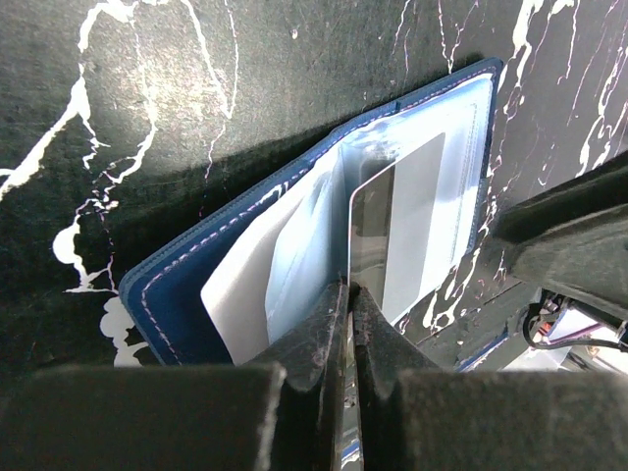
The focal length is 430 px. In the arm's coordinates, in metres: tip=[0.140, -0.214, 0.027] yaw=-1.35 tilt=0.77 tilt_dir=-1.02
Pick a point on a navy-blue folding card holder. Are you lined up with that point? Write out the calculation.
Navy-blue folding card holder: pixel (169, 294)
Spot straight below the gripper: (319, 267)
Offset right in the picture ≈ -0.055 m
Offset up in the picture ≈ 0.031 m (as if seen from straight overhead; perspective puts the point's pixel below the landing spot)
Picture right, in the arm's axes = (cos(yaw), sin(yaw)) = (cos(-1.35), sin(-1.35)) = (0.219, -0.976)
Picture up, in the arm's axes = (-sin(yaw), cos(yaw)) = (0.976, 0.219)
Move = offset right × picture right + offset up × picture up = -0.055 × (0.219, -0.976) + 0.031 × (0.976, 0.219) = (0.018, 0.060) m
Target = tip + move = (0.140, -0.214) + (0.018, 0.060) = (0.158, -0.154) m
Distance to move = √(0.018² + 0.060²) = 0.063 m
Lined up (within 0.02 m)? 0.063 ≥ 0.02, so no
